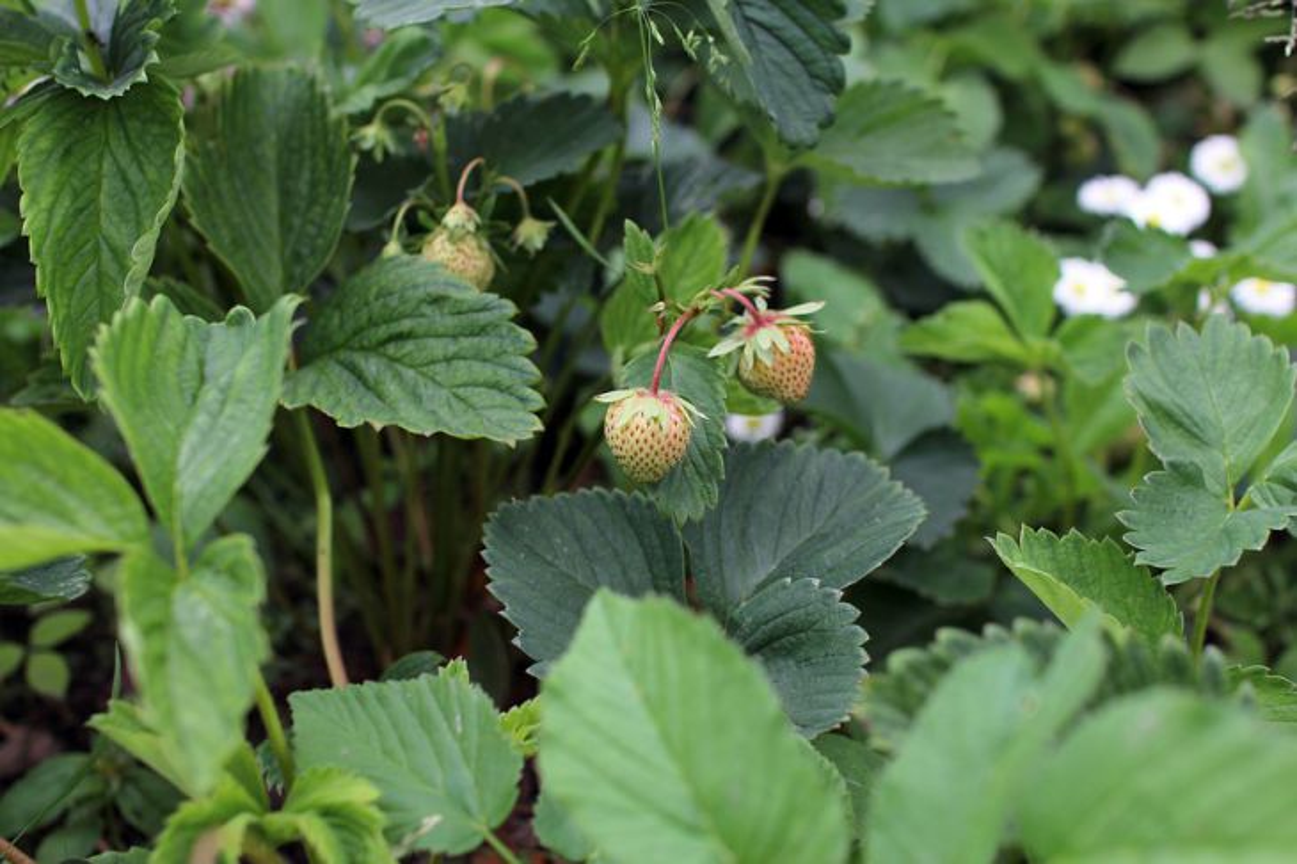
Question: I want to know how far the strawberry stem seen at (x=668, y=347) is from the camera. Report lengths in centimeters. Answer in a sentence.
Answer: The estimated depth of the strawberry stem seen at (x=668, y=347) from the camera is 42.1 centimeters.

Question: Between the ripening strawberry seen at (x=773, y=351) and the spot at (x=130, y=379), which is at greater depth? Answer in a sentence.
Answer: As for the ripening strawberry seen at (x=773, y=351) and the spot at (x=130, y=379), the farther away is the ripening strawberry seen at (x=773, y=351).

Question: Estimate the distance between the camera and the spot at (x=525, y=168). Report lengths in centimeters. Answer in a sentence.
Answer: The spot at (x=525, y=168) has a depth from the camera of 47.7 centimeters.

